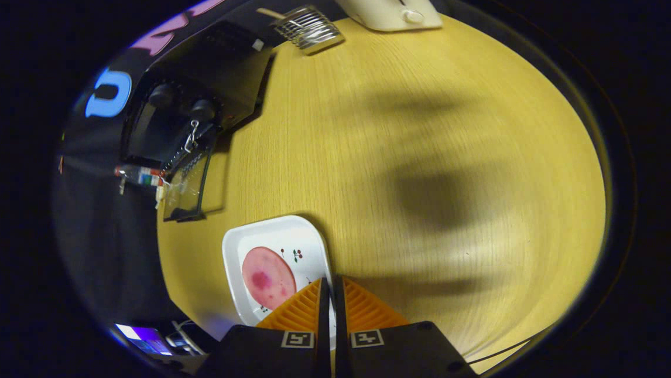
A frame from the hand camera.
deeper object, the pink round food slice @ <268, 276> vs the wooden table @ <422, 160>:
The pink round food slice.
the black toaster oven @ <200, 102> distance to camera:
0.17 metres.
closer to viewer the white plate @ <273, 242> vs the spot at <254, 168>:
The white plate @ <273, 242>.
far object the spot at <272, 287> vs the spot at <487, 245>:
The spot at <272, 287>.
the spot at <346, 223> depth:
0.16 metres.
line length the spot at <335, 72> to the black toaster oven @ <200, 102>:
0.17 metres.
